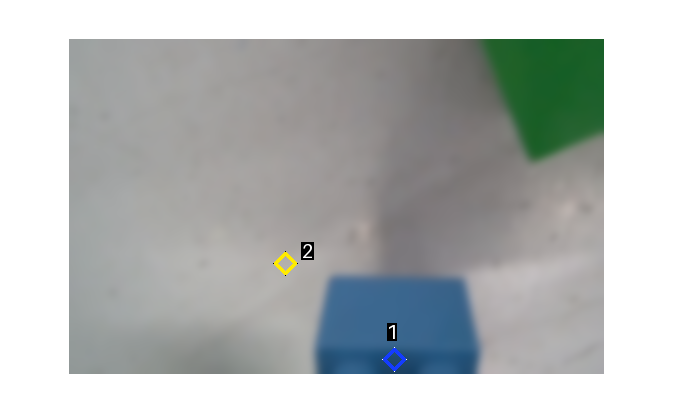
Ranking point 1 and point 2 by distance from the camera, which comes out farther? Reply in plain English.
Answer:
The farther one is point 2.
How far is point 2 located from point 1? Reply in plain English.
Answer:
6.6 cm
